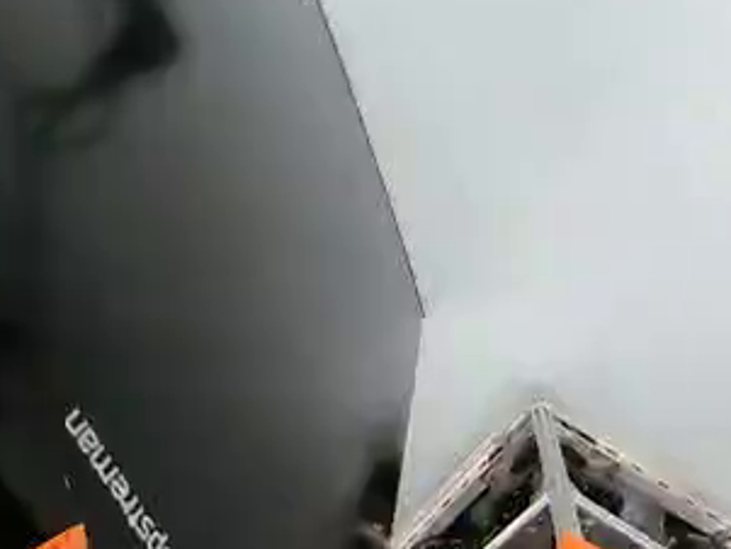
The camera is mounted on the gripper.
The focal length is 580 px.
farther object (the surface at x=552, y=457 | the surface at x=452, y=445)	the surface at x=452, y=445
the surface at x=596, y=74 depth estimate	829 millimeters
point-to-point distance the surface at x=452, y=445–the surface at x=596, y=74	581 millimeters
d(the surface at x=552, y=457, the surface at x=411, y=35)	570 millimeters
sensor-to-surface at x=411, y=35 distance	844 millimeters
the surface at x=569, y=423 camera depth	906 millimeters
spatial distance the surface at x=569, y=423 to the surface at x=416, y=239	372 millimeters
